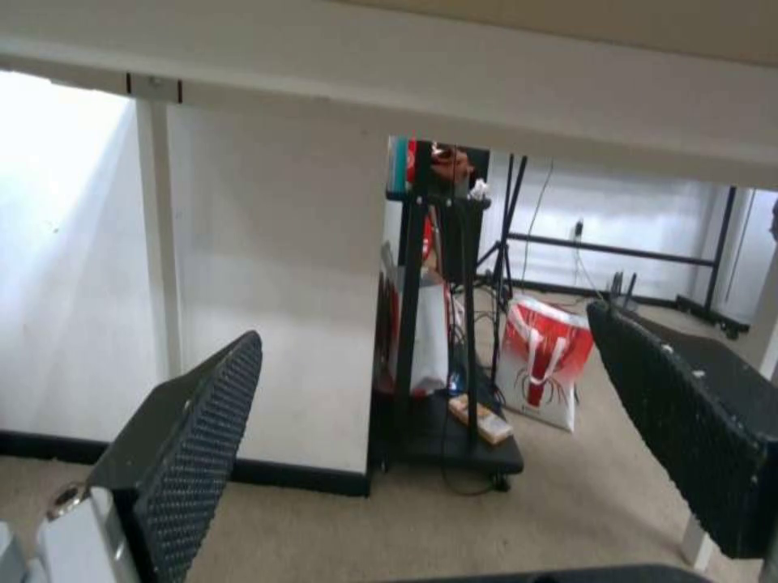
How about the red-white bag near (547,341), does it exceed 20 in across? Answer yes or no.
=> No.
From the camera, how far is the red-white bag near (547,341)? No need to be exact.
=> The estimated depth of the red-white bag near (547,341) from the camera is 52 in.
